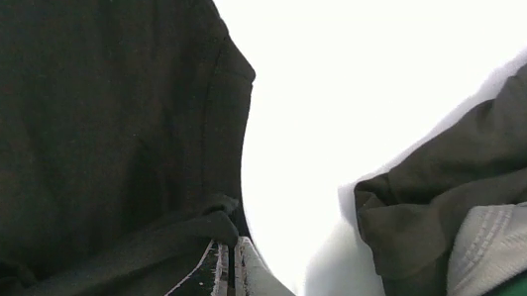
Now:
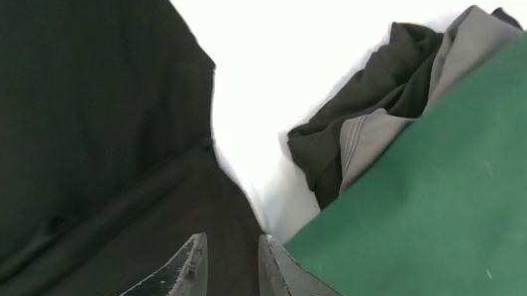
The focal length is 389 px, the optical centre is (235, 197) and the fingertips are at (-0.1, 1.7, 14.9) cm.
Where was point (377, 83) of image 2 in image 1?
[520, 134]
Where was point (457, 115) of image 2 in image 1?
out of view
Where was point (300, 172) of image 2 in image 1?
[366, 249]
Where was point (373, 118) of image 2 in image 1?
out of view
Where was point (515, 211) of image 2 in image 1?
out of view
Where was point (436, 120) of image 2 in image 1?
out of view
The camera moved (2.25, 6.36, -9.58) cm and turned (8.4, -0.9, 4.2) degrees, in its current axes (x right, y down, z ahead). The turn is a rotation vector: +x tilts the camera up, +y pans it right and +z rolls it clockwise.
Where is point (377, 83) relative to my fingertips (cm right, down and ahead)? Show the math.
Same point in image 1: (520, 134)
Lens distortion: small
With the camera's turn undone = (520, 134) rotated by (-8.4, 0.9, -4.2) degrees = (521, 170)
Parallax in x = 521 - 377 = 144 px
Pixels from centre = 521 - 235 = 286 px
Depth = (focal length · move right - pixels from centre · move ahead) / parallax = (389 · 2.25 - 286 · (-9.58)) / 144 = (875.25 - (-2739.88)) / 144 = 3615.13 / 144 = 25.1 cm
Right of the camera = (x - centre x) · depth / focal length = (377 - 235) · 25.1 / 389 = 9.2 cm
Down from the camera = (y - centre y) · depth / focal length = (83 - 197) · 25.1 / 389 = -7.4 cm
From the fingertips = (right, down, depth) - fingertips = (9.2, -7.4, 25.1) - (-0.1, 1.7, 14.9) = (9.3, -9.1, 10.2) cm
Between the fingers? no
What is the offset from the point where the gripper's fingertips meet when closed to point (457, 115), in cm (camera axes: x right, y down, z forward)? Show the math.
Same point in image 1: out of view, so can't triangulate
Estimated depth ≈ 19.9 cm
Right of the camera ≈ 11.5 cm
Down from the camera ≈ -4.3 cm
From the fingertips = (right, down, depth) - fingertips = (11.5, -4.3, 19.9) - (-0.1, 1.7, 14.9) = (11.6, -6.0, 5.0) cm
Between the fingers? no
